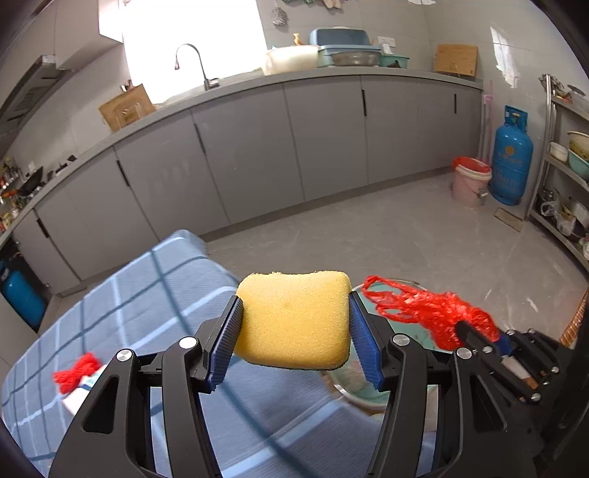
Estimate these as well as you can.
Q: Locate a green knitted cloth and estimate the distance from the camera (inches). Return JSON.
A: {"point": null, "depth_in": null}
Q: Range to the desk at (129, 294), in inches? Return JSON.
A: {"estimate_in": 12.8}
Q: Given pixel (367, 345) and pixel (350, 187), return the one farther from the camera. Return JSON.
A: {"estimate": "pixel (350, 187)"}
Q: Estimate the camera's range to pixel (270, 140). In inches, please. Return JSON.
A: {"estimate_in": 39.6}
Q: Give a pixel on the yellow sponge, and its distance along the optical axis in inches. Return JSON.
A: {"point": [292, 318], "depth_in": 4.3}
